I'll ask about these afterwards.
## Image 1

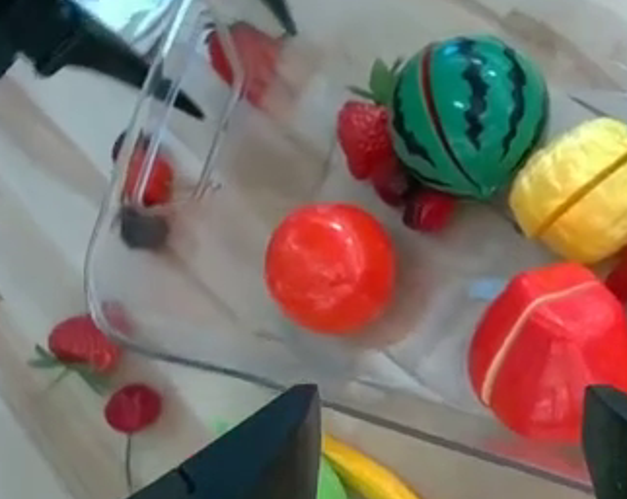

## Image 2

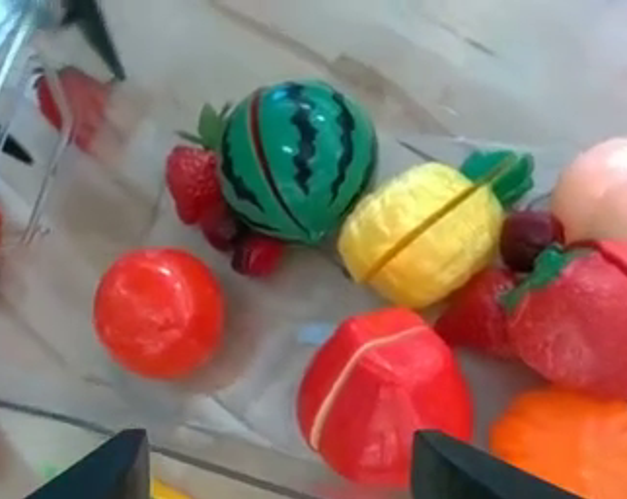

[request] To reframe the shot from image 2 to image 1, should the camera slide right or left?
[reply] left
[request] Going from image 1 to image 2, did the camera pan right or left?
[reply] right
